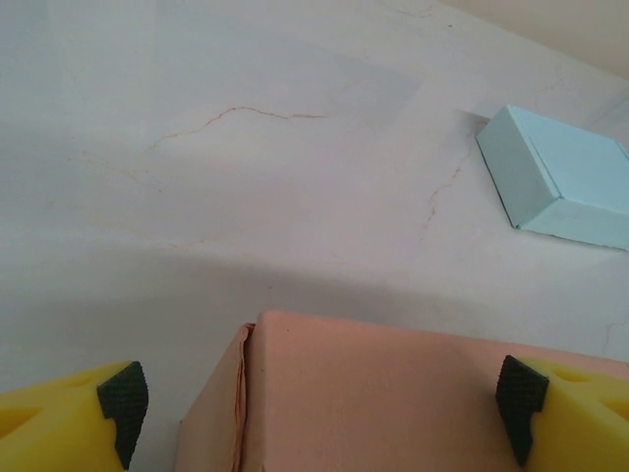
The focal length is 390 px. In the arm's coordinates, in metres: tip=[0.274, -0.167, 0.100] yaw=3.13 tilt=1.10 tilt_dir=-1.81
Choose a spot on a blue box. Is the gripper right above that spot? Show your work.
Blue box: at (564, 182)
Where the gripper would land: (321, 379)
Offset right in the image ≈ 0.221 m
Offset up in the image ≈ 0.174 m
Image right, in the arm's axes = (cos(yaw), sin(yaw)) = (cos(3.13), sin(3.13)) = (-1.000, 0.012)
Image up, in the arm's axes = (-sin(yaw), cos(yaw)) = (-0.012, -1.000)
Move = offset right · image right + offset up · image up = 0.221 · (-1.000, 0.012) + 0.174 · (-0.012, -1.000) = (-0.223, -0.171) m
Target = tip + move = (0.274, -0.167) + (-0.223, -0.171) = (0.051, -0.338) m
Distance to move = √((-0.223)² + (-0.171)²) = 0.281 m
Lined up (within 0.02 m)? 0.281 ≥ 0.02, so no
